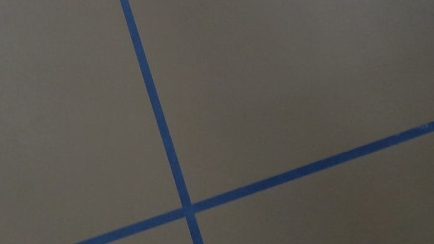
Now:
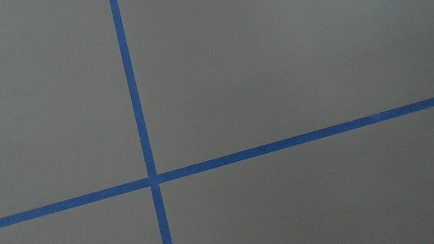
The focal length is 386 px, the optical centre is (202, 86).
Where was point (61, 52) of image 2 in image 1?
[79, 78]
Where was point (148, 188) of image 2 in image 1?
[184, 219]
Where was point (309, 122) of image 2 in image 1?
[352, 137]
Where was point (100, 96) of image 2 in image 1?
[124, 123]
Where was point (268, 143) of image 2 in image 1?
[308, 163]
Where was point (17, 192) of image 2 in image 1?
[43, 232]
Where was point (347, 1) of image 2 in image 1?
[380, 3]
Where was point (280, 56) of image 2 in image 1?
[313, 67]
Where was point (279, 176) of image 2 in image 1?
[323, 199]
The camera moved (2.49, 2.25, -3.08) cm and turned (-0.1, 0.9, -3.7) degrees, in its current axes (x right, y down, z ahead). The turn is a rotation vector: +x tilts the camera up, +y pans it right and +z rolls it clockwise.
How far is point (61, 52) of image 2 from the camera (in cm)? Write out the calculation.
Match in image 1: (79, 78)
Lens distortion: small
With the camera's turn undone = (79, 78) rotated by (0.1, -0.9, 3.7) degrees = (73, 69)
Shift in y = 69 - 52 = 17 px
Pixels from centre = 69 - 86 = -17 px
Depth = (focal length * move down - pixels from centre * move ahead) / shift = (386 * 2.25 - (-17) * (-3.08)) / 17 = (868.5 - 52.36) / 17 = 816.14 / 17 = 48.0 cm
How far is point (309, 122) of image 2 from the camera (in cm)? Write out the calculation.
Match in image 1: (352, 137)
Lens distortion: small
With the camera's turn undone = (352, 137) rotated by (0.1, -0.9, 3.7) degrees = (341, 145)
Shift in x = 341 - 309 = 32 px
Pixels from centre = 341 - 202 = 139 px
Depth = (focal length * move right - pixels from centre * move ahead) / shift = (386 * 2.49 - 139 * (-3.08)) / 32 = (961.14 - (-428.12)) / 32 = 1389.26 / 32 = 43.4 cm
